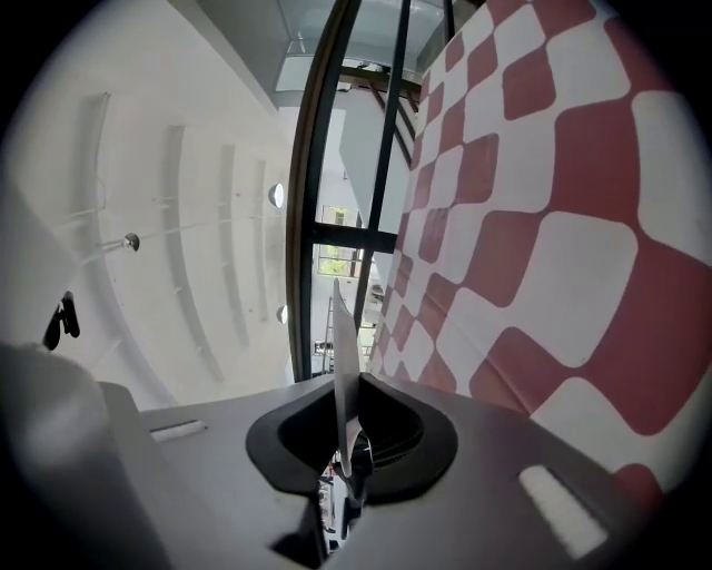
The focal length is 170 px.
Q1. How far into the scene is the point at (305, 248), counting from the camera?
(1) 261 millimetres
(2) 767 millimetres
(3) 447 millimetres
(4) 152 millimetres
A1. (3)

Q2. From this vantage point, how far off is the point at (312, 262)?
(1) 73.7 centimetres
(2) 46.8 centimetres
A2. (2)

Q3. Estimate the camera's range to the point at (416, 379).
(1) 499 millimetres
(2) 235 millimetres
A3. (2)

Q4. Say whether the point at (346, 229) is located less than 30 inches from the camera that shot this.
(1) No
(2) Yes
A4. (2)

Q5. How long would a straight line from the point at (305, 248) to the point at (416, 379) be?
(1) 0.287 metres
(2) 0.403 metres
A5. (2)

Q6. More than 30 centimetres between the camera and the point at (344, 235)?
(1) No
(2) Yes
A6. (2)

